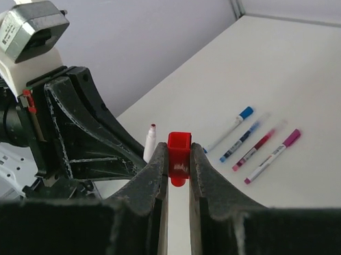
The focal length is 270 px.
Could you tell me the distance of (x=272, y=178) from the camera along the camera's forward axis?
0.459 metres

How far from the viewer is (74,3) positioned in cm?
70.5

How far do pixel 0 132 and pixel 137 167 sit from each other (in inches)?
5.28

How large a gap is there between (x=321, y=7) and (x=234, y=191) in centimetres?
78.1

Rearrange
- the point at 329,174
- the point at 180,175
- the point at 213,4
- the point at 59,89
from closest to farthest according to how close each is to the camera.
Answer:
1. the point at 180,175
2. the point at 59,89
3. the point at 329,174
4. the point at 213,4

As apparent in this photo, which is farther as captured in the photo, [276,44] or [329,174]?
[276,44]

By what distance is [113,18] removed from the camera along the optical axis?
767 mm

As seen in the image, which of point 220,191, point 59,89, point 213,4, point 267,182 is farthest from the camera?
point 213,4

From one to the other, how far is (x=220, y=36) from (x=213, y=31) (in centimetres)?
8.2

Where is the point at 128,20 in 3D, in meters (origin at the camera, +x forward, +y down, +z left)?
(0.792, -0.319, 0.124)

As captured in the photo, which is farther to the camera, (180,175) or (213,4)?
(213,4)

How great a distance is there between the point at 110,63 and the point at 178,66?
0.245 m

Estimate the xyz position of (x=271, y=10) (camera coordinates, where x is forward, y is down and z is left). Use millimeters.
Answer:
(830, -381, -324)

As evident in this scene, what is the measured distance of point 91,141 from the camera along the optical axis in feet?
0.826

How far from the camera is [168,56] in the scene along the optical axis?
35.66 inches

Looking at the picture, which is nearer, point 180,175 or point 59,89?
point 180,175

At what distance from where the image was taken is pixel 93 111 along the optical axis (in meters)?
0.252

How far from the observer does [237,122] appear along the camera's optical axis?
0.573m

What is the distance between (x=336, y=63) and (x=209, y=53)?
38.0 centimetres

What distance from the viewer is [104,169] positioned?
0.874 ft

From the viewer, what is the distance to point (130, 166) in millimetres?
255

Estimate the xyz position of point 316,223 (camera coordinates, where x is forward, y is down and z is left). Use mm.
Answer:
(33, 12, -18)

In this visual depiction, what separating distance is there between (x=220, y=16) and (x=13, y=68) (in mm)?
858
